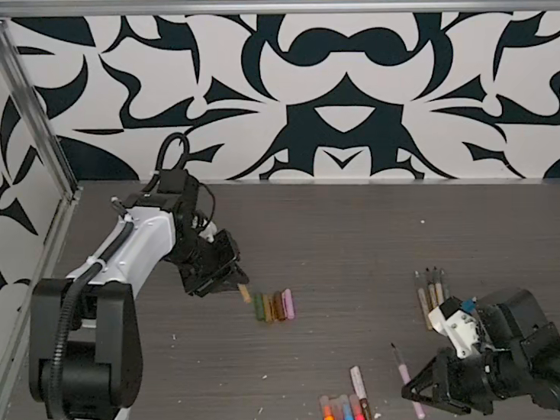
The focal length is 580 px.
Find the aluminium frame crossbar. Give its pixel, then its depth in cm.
(245, 0), 97.2 cm
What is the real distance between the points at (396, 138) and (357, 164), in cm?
10.8
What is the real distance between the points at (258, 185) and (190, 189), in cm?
42.7
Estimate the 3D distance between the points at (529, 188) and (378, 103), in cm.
40.0
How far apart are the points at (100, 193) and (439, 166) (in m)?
0.730
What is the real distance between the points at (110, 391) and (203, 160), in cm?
74.9
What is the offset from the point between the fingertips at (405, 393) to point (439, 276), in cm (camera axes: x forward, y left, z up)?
28.7, -10.5, 14.1
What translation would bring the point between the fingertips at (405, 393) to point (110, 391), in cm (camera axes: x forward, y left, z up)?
-23.0, 31.7, 6.2
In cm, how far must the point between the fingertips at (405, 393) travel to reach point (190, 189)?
42.4
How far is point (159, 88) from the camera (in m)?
1.101
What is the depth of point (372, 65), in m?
1.068
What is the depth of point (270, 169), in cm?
125.0
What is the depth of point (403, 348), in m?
0.979
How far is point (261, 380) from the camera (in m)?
0.952
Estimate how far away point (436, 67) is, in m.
1.078
